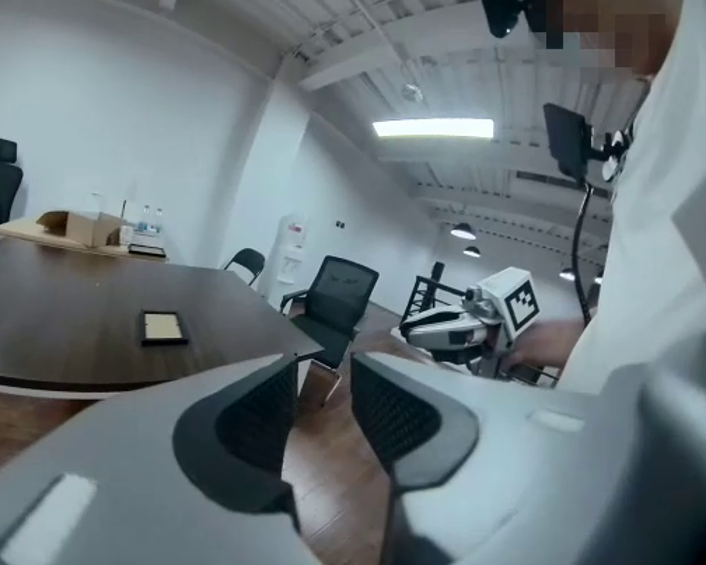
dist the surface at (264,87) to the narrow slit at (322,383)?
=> 103.8 in
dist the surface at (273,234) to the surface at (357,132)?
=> 74.2 in
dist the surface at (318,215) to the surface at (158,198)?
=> 72.9 in
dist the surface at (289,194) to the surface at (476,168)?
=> 115.9 in
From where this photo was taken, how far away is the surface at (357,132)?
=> 98.8 in
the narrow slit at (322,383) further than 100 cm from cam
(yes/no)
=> Yes
